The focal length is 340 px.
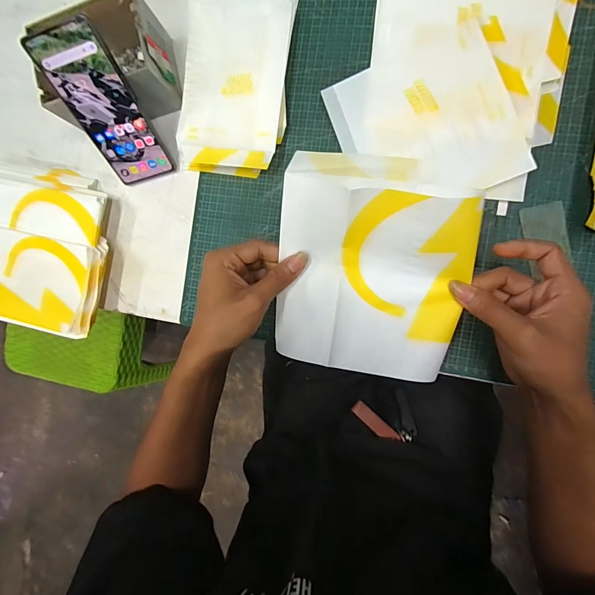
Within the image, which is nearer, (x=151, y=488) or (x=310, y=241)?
(x=310, y=241)

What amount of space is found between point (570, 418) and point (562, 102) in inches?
12.69

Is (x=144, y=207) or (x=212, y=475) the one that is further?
(x=212, y=475)

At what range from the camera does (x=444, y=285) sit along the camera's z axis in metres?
0.302

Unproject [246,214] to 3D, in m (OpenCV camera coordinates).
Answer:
(-0.064, -0.103, 0.426)

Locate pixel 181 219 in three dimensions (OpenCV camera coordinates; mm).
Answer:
(-150, -100, 440)

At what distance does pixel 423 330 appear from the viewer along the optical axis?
0.310m

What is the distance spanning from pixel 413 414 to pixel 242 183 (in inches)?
15.23

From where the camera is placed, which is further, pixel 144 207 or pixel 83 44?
pixel 144 207

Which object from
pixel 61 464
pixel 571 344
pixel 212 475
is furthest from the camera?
pixel 61 464

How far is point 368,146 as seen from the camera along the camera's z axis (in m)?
0.384

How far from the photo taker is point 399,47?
377mm

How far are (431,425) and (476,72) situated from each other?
0.424 meters

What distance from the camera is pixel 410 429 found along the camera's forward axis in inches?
18.74

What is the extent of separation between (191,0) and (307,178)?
32.7cm

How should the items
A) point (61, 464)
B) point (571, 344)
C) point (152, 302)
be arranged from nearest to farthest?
point (571, 344)
point (152, 302)
point (61, 464)

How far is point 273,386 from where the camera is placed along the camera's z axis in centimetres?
54.1

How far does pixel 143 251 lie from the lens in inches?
17.98

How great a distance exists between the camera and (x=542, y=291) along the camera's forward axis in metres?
0.286

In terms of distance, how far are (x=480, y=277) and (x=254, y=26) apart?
37.7 cm

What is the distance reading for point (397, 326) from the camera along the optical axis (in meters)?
0.312

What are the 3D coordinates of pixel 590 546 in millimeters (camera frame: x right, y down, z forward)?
(263, 224, 308)

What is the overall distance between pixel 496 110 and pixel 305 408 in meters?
0.429
